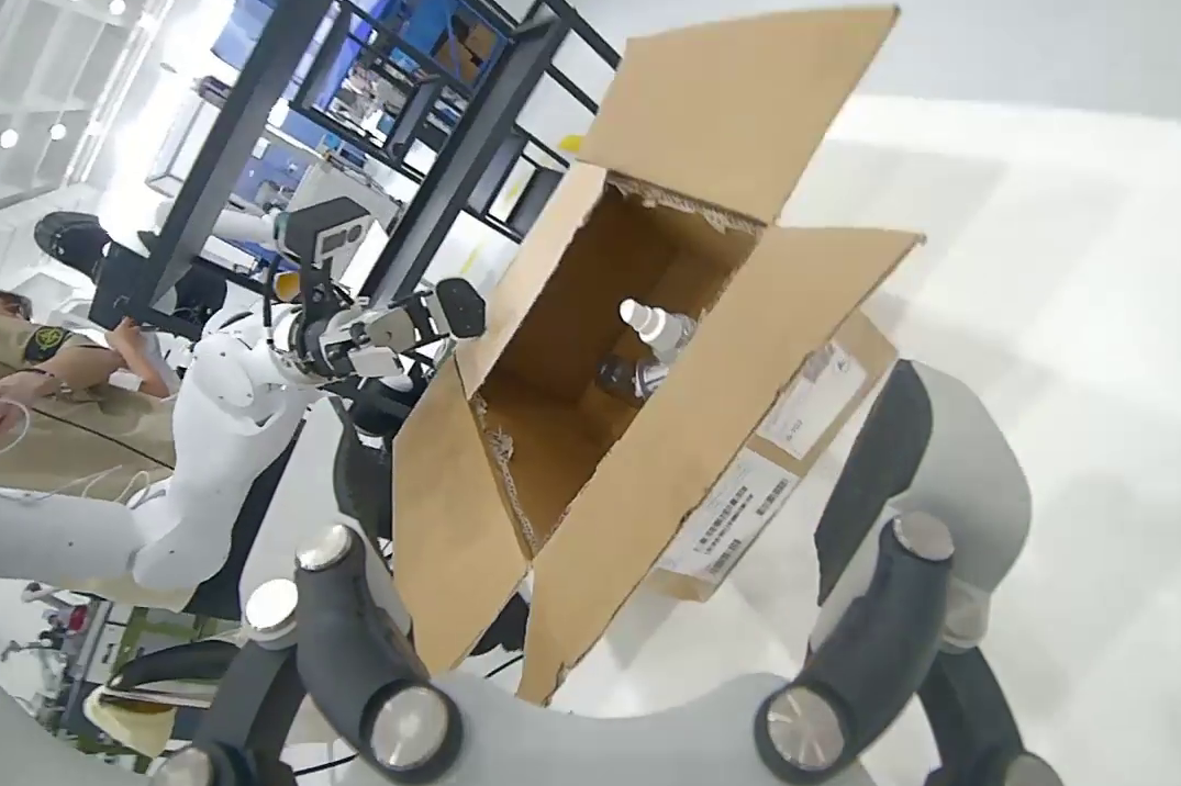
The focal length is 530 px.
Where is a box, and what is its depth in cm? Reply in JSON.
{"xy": [520, 466], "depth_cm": 40.2}
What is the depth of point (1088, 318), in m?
0.28
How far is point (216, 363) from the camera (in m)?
0.48
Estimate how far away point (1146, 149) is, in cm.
28.9
